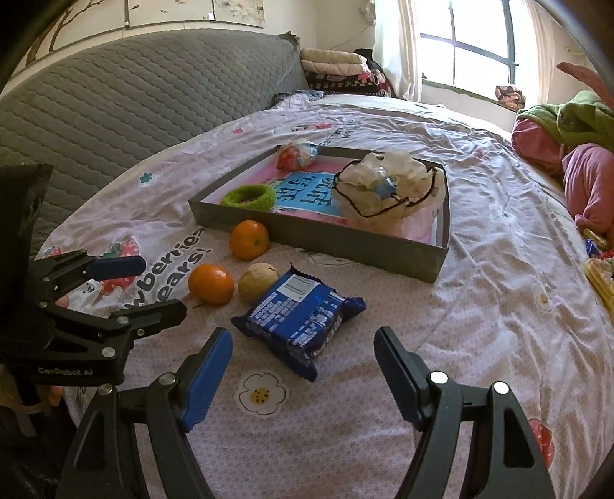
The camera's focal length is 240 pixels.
Please determine how far apart the white plastic bag at pixel 383,188 and the pale round fruit at pixel 257,281 are. In inches, please. A rough figure will do. Don't use digits.

six inches

I want to know how far the blue snack packet at pixel 301,322 is from point 199,172. In inches, please. A rough figure will do. Don't use digits.

sixteen inches

How far into the scene is the red-white wrapped ball at pixel 297,155, counting from the camera (inches)? A rough figure will do. Don't use digits.

thirteen inches

If I'm looking through this camera, how far away is the blue snack packet at pixel 301,322 (inches)? A rough figure will do. Don't use digits.

five inches

Please give distance of the grey box lid at pixel 326,238 from the red-white wrapped ball at pixel 297,155. In inches, please. A rough figure will do. Don't use digits.

eight inches

Let me check the distance from point 432,233 to point 297,298. In inches, please. A rough figure will do. Don't use digits.

six inches

